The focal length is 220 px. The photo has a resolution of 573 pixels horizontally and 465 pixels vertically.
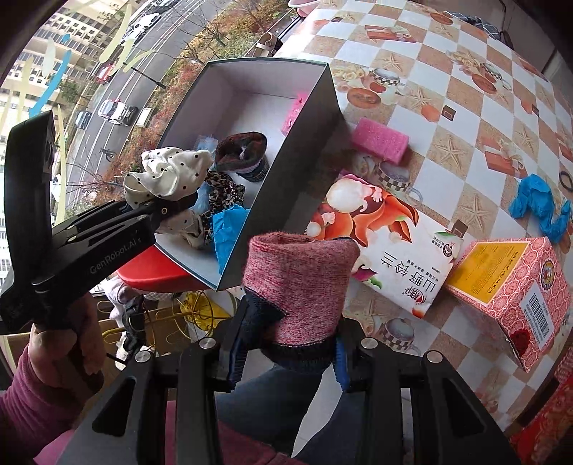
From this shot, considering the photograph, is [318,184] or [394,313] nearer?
[394,313]

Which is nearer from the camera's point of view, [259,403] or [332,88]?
[332,88]

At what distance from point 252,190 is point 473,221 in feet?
1.034

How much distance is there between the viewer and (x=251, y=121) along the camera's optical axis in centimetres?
32.1

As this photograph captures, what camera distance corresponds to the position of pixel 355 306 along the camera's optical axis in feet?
0.866

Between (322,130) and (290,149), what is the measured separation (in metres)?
0.080

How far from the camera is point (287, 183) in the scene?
0.245m

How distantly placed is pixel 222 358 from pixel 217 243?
18.9cm

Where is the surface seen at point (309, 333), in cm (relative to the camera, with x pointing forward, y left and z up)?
(8.5, -0.9, -3.6)

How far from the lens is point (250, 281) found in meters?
0.089

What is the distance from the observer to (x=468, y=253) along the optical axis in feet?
0.654

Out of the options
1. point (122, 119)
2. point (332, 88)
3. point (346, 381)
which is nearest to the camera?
point (346, 381)

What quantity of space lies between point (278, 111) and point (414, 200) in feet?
0.793

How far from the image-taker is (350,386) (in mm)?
61

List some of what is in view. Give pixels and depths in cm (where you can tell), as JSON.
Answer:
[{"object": "blue cloth", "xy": [227, 233], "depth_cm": 23.1}, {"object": "white printed carton", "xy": [379, 233], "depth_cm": 19.7}, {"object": "pink carton", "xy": [508, 290]}]

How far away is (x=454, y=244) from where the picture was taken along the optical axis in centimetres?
17.4

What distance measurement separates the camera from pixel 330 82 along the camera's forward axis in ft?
0.689

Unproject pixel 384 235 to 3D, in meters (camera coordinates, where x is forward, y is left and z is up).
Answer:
(0.195, -0.090, 0.008)
